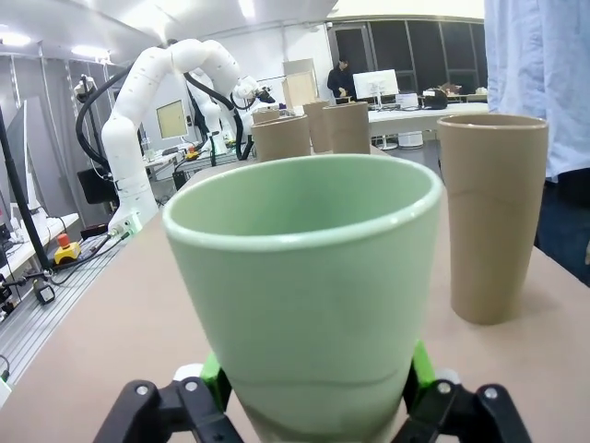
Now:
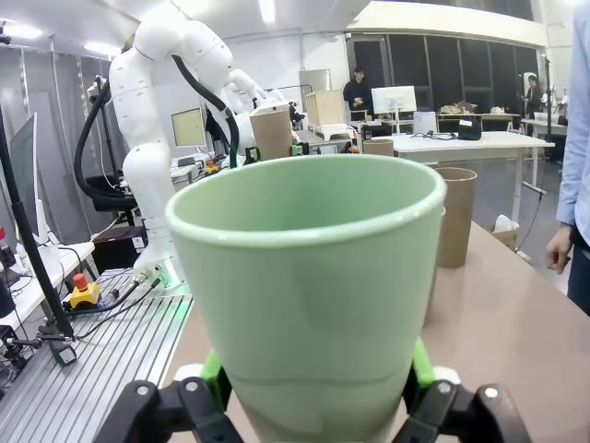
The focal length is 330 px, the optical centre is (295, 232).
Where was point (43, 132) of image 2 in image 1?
[36, 134]
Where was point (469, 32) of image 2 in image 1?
[451, 15]
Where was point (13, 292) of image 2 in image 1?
[7, 254]
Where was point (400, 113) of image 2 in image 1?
[382, 97]
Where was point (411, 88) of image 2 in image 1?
[392, 72]
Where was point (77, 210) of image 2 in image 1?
[72, 208]
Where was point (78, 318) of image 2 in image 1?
[60, 272]
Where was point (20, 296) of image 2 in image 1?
[12, 256]
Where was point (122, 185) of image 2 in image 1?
[109, 175]
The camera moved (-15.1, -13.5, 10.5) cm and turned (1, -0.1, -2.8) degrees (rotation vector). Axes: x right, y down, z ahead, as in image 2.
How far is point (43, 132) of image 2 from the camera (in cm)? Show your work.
Match in image 1: (36, 134)
Lens distortion: too large to triangulate
Depth by eye ≈ 316.1 cm
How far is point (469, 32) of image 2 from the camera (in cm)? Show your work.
Match in image 1: (451, 15)
Lens distortion: too large to triangulate
Depth by eye ≈ 531.9 cm
